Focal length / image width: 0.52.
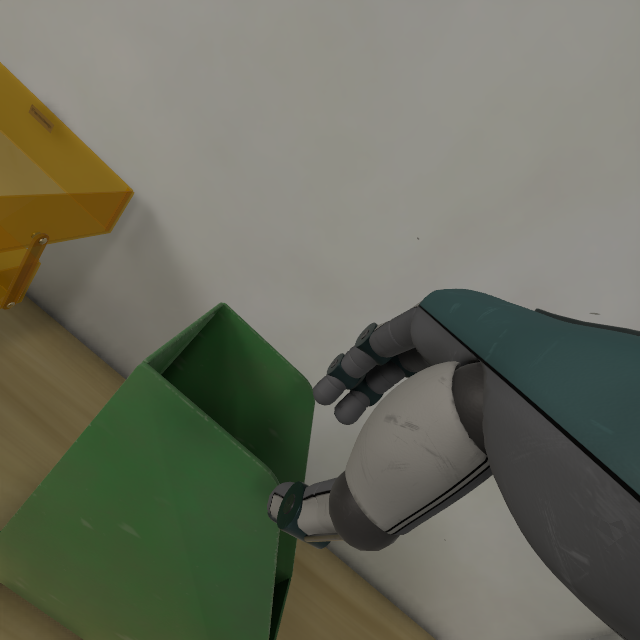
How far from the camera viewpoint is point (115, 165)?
0.392 meters

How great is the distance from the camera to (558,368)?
6.2cm

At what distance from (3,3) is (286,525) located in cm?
54.9

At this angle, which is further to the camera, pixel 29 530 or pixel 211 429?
pixel 29 530

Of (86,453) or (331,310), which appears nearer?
(86,453)

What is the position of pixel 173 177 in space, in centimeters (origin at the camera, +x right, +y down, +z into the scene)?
(-16.3, -15.9, 38.5)

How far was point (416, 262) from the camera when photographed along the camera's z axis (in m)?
0.370

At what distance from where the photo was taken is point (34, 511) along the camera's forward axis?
24.8cm

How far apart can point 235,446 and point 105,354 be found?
41.9 centimetres

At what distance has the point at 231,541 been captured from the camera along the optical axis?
218 millimetres

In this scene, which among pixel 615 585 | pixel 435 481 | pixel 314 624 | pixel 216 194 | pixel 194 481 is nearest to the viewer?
pixel 615 585

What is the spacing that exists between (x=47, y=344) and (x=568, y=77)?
645mm

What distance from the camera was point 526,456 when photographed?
0.195 feet

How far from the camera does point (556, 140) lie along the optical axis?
30.7 centimetres

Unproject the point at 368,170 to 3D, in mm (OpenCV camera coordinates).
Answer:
(48, -149, 345)

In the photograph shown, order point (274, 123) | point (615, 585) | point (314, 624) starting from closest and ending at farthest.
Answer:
point (615, 585) < point (274, 123) < point (314, 624)

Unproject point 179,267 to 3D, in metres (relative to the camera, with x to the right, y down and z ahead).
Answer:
(-0.174, -0.065, 0.427)

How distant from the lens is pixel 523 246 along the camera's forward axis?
34.5cm

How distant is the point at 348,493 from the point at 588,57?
385 mm

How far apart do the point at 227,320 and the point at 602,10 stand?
37.9 centimetres

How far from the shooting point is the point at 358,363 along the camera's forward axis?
0.571 feet

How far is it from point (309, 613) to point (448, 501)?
21.34 inches

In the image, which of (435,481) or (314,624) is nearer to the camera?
(435,481)
